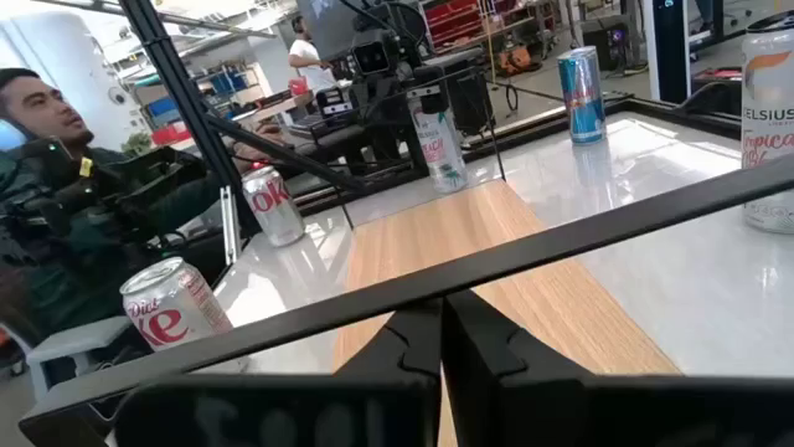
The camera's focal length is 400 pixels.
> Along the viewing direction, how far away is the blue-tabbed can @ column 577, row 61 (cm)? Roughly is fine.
58 cm
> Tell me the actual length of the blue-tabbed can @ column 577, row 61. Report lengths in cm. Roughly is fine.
14 cm
